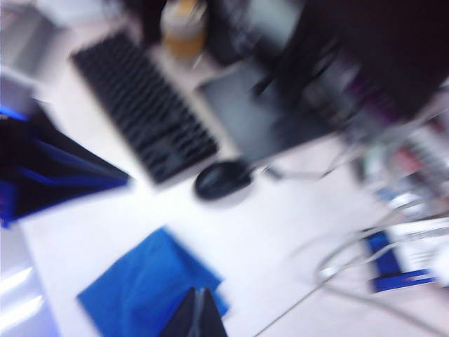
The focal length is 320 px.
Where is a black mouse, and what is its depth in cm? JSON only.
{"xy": [222, 180], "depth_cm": 54.0}
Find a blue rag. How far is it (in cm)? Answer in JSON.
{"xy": [143, 288], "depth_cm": 40.4}
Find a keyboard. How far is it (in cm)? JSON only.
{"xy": [143, 106], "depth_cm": 60.2}
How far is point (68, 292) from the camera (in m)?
0.455
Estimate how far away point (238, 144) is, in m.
0.612
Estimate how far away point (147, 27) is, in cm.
69.0
